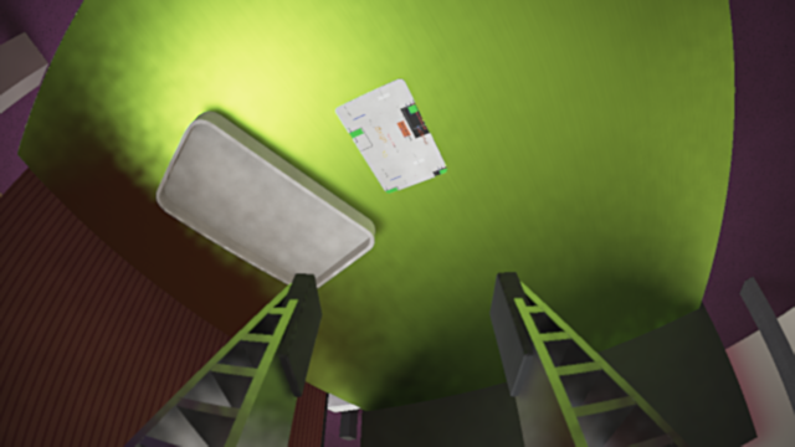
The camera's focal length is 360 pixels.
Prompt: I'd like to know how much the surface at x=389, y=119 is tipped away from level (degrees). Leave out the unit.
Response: 0

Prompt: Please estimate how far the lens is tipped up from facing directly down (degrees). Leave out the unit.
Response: 43

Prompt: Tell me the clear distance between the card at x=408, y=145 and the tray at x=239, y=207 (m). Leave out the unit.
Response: 0.033

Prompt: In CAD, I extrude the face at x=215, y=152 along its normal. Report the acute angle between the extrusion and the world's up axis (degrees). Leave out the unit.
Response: 0

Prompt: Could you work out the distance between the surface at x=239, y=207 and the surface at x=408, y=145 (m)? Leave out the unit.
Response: 0.163

